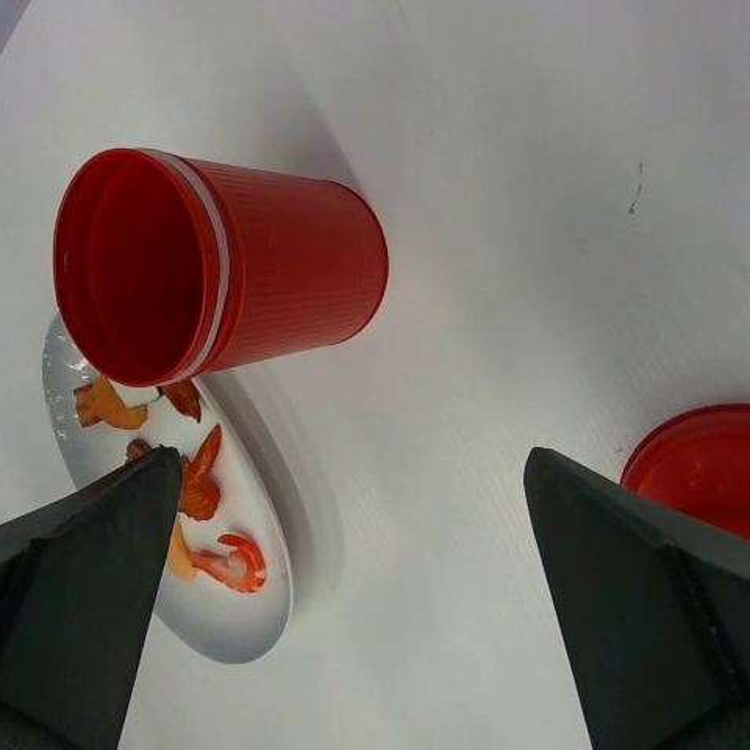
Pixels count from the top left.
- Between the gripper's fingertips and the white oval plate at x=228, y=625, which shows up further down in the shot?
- the white oval plate at x=228, y=625
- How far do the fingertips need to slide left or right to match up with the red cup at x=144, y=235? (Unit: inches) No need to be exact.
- 4 in left
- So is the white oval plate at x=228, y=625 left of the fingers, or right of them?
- left
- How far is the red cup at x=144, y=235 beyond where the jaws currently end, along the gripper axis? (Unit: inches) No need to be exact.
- roughly 7 in
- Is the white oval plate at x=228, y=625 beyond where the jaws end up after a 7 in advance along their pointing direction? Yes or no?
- no
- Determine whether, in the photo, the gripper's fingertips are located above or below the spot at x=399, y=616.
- above
